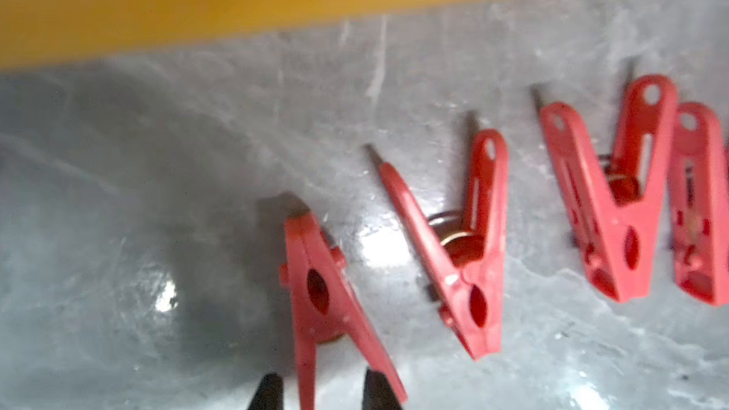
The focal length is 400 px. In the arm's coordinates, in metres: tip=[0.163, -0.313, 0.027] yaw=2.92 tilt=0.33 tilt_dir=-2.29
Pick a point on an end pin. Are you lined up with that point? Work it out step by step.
End pin: at (315, 295)
Where the gripper would land: (321, 348)
Offset right in the picture ≈ -0.002 m
Offset up in the picture ≈ 0.020 m
Picture right, in the arm's axes = (cos(yaw), sin(yaw)) = (cos(2.92), sin(2.92)) = (-0.976, 0.220)
Picture up, in the arm's axes = (-sin(yaw), cos(yaw)) = (-0.220, -0.976)
Move = offset right × picture right + offset up × picture up = -0.002 × (-0.976, 0.220) + 0.020 × (-0.220, -0.976) = (-0.002, -0.020) m
Goal = tip + move = (0.163, -0.313) + (-0.002, -0.020) = (0.161, -0.333) m
Distance to move = √((-0.002)² + (-0.020)²) = 0.02010 m
Lined up (within 0.02 m)? 0.02010 ≥ 0.02, so no
